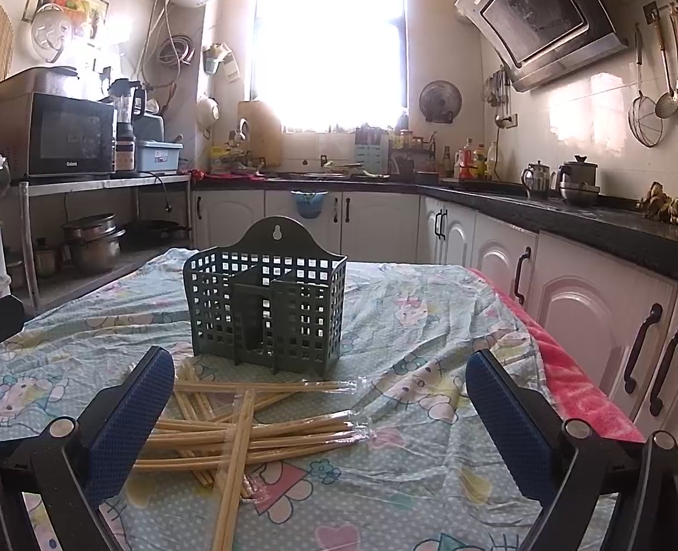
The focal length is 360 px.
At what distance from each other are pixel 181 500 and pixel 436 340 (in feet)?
1.179

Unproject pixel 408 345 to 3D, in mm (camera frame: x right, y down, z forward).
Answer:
(89, 90, 450)

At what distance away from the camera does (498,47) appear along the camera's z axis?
4.735ft

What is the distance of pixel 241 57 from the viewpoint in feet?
6.939

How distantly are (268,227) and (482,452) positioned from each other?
33.6 cm

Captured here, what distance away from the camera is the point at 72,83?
0.801 metres

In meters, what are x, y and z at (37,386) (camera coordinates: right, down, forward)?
(-0.326, 0.129, 0.275)

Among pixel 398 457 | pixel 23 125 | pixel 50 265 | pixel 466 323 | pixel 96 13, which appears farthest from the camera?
pixel 96 13

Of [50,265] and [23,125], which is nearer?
[23,125]

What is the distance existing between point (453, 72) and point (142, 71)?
202.1 centimetres

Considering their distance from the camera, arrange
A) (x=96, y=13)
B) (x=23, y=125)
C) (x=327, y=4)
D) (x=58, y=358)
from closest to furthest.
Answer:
1. (x=58, y=358)
2. (x=23, y=125)
3. (x=96, y=13)
4. (x=327, y=4)

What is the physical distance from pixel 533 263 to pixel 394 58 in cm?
212.7

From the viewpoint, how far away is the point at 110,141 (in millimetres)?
1027

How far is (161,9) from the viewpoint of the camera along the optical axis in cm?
145.8

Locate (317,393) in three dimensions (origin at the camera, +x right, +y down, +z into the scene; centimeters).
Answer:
(-2.1, 11.9, 34.9)

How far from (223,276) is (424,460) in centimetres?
26.9

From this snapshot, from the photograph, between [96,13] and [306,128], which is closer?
[96,13]

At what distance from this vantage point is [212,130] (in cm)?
220.4

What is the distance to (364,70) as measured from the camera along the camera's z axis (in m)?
2.211

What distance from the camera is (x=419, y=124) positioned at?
2.190 metres

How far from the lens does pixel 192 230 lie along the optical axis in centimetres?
185.7

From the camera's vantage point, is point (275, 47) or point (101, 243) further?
point (275, 47)

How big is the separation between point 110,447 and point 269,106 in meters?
2.485
